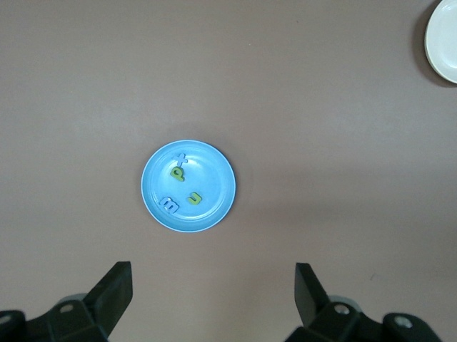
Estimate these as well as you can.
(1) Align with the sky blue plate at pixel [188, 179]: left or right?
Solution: left
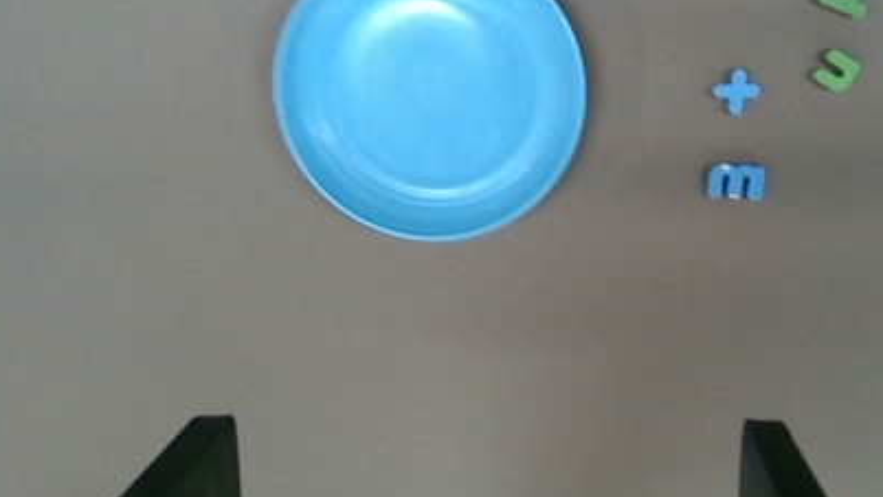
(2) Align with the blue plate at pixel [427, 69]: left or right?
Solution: left
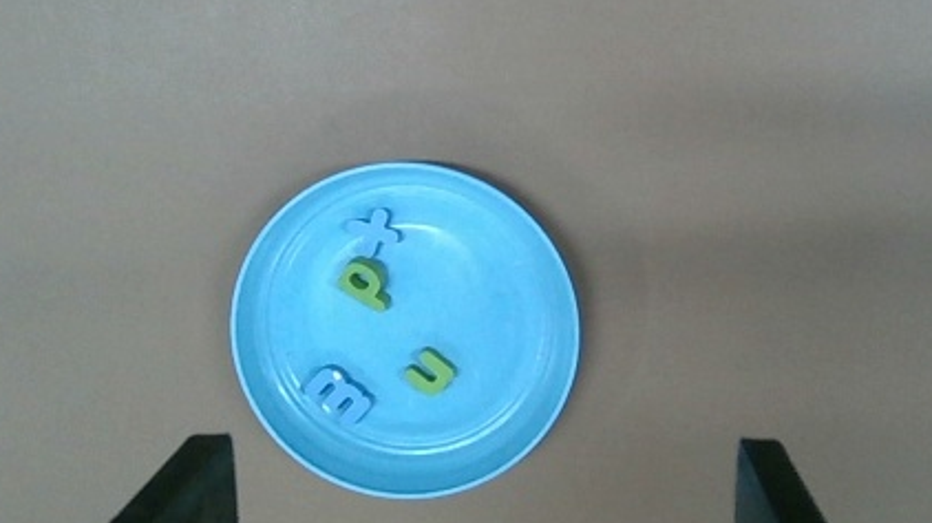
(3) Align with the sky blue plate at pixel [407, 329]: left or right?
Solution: left
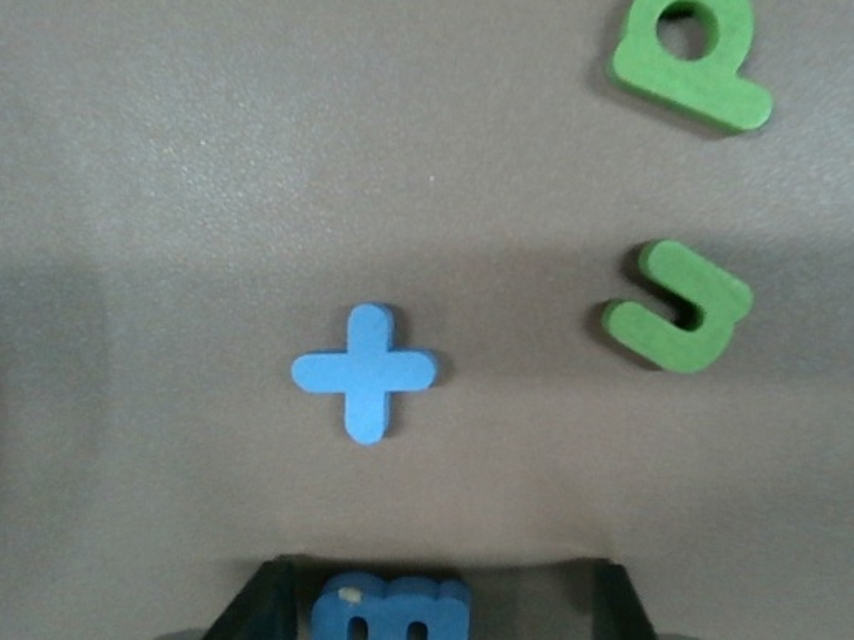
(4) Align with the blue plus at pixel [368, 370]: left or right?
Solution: left
